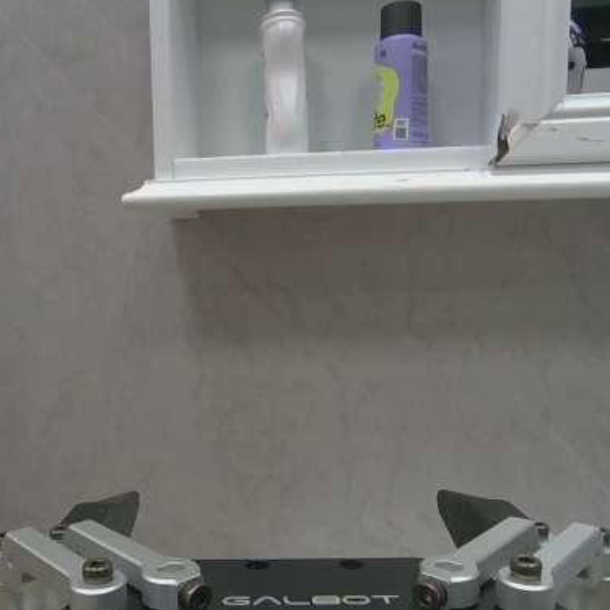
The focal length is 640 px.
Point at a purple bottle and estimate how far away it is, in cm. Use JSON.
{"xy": [400, 119], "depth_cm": 50.8}
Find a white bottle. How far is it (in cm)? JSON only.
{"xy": [283, 21], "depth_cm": 52.2}
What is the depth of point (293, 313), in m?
0.623
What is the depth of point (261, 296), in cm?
62.6
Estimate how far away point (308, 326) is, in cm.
62.2
